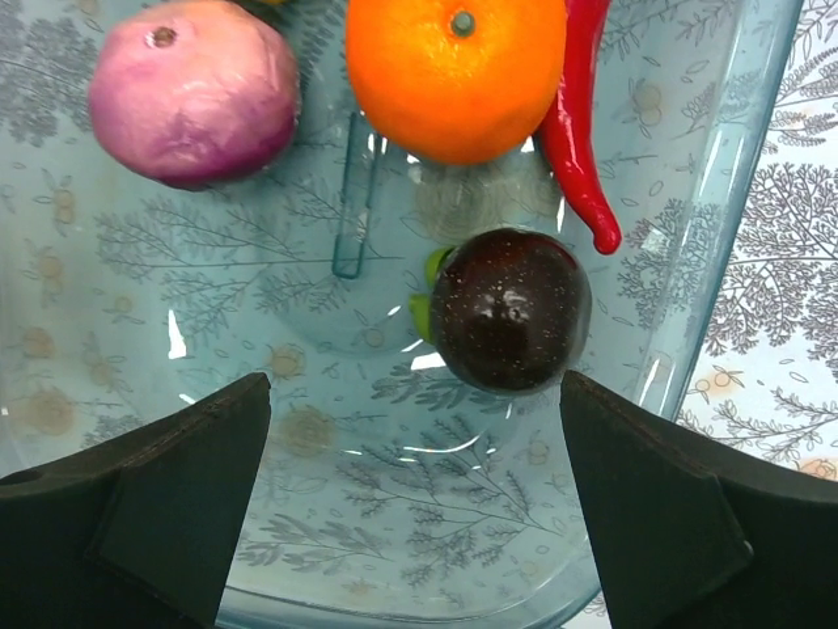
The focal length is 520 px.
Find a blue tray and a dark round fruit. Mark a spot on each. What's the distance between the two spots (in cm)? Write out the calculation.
Blue tray: pixel (414, 503), depth ≈ 26.9 cm
Dark round fruit: pixel (511, 300), depth ≈ 17.4 cm
Difference in the image plane ≈ 10.8 cm
Depth difference = 26.9 - 17.4 = 9.5 cm
Total distance = sqrt(difference in the image plane^2 + depth difference^2) = sqrt(10.8^2 + 9.5^2) = 14.4 cm
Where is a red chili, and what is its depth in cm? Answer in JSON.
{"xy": [563, 134], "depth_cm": 19.6}
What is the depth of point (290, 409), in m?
0.265
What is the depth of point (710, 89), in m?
0.211
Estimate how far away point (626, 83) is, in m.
0.214
